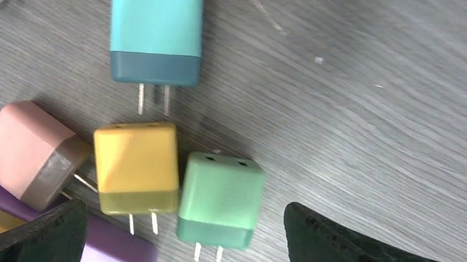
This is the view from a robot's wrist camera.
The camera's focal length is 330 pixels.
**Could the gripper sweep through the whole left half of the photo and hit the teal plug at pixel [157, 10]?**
yes

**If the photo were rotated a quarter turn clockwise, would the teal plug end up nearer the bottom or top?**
top

